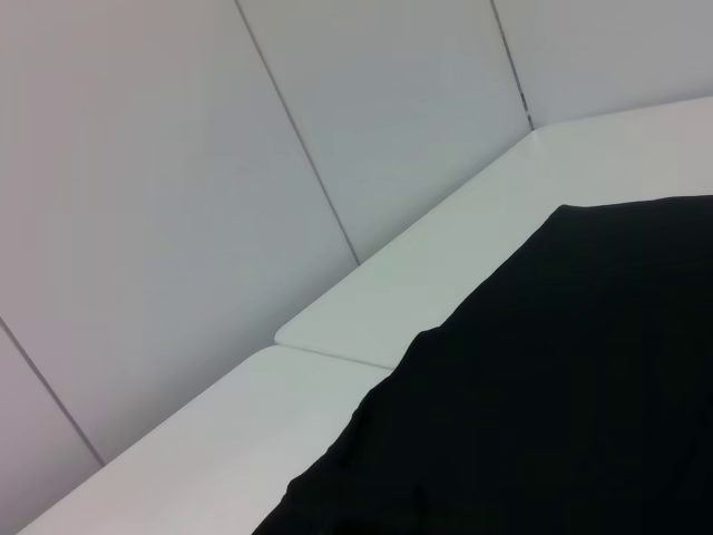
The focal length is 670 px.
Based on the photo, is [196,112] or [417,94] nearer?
[196,112]

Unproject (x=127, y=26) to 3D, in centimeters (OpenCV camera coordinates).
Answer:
(-24.6, -25.4, 71.2)

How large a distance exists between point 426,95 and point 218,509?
2.121 ft

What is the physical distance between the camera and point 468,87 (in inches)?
39.72

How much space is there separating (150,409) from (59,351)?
0.399 ft

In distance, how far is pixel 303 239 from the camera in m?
0.866

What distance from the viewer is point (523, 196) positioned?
859 millimetres

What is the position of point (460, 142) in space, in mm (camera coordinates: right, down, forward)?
(145, -191, 1011)

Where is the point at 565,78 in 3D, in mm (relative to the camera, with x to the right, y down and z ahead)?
(301, -285, 1014)

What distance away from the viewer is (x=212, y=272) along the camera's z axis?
796 millimetres

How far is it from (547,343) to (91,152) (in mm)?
493

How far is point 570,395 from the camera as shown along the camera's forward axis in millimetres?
465

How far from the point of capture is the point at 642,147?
2.761ft

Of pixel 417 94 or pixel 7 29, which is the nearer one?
pixel 7 29

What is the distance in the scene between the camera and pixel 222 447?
61.2 cm

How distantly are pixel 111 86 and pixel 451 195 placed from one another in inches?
19.05

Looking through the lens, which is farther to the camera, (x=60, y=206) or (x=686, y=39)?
(x=686, y=39)

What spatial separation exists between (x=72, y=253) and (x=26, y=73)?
7.14 inches

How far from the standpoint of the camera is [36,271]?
68.6 cm

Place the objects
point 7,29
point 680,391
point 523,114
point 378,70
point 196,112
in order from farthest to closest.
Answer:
point 523,114, point 378,70, point 196,112, point 7,29, point 680,391

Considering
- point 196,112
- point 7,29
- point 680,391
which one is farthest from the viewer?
point 196,112

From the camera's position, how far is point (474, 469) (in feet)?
1.442

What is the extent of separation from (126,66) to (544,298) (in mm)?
488
